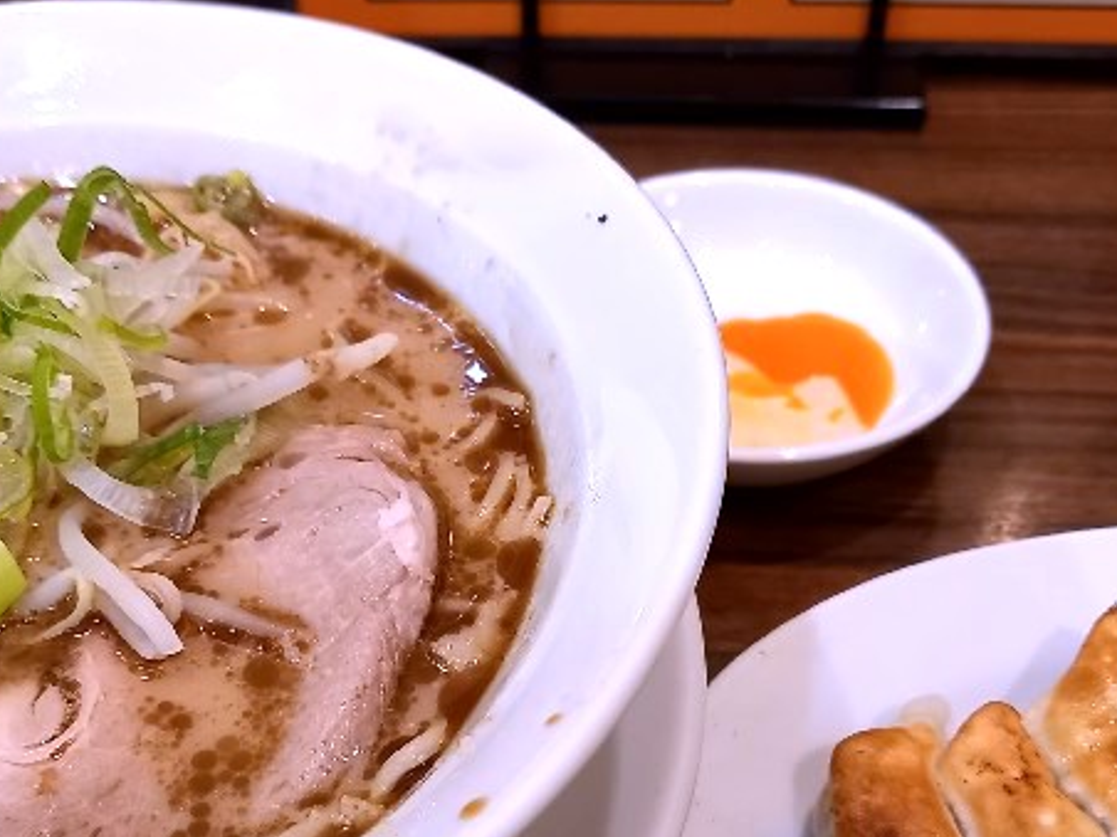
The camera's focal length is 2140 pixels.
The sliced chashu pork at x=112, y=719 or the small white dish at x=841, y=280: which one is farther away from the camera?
the small white dish

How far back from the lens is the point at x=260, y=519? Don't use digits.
fourteen inches

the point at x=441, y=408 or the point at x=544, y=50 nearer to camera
the point at x=441, y=408

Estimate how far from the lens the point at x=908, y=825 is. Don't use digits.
fourteen inches

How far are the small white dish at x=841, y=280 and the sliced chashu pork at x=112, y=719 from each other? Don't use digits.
nine inches

